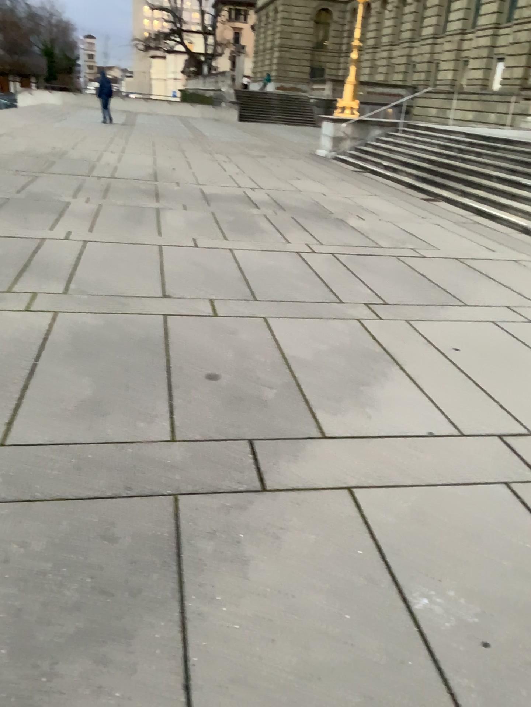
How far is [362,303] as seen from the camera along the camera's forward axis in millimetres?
4867

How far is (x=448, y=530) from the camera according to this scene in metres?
2.33

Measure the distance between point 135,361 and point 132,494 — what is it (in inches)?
49.6

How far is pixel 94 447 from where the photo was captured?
2650mm

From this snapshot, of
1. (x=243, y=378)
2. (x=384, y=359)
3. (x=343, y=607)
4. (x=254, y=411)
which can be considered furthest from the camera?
(x=384, y=359)

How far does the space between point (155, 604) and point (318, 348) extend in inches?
92.0

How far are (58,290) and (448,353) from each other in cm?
295

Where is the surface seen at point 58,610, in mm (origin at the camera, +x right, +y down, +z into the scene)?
(-636, 817, 1807)

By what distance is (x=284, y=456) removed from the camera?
8.95 feet

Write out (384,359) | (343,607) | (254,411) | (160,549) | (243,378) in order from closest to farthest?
(343,607)
(160,549)
(254,411)
(243,378)
(384,359)

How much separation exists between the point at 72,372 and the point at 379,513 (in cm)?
187

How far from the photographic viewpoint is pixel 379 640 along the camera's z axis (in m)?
1.81

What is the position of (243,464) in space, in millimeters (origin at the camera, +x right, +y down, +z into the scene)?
(-95, 533, 2637)

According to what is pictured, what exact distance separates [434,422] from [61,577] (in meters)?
2.02

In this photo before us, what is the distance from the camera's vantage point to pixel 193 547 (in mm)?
2115

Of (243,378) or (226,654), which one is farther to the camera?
(243,378)

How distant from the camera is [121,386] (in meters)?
3.19

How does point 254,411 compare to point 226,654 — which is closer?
point 226,654

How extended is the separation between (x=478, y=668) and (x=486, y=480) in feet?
3.47

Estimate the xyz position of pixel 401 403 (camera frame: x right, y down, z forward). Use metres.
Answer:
(0.77, 0.32, 3.30)

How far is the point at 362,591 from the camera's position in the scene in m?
2.00

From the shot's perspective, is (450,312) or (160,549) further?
(450,312)

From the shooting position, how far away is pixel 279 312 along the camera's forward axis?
452 centimetres
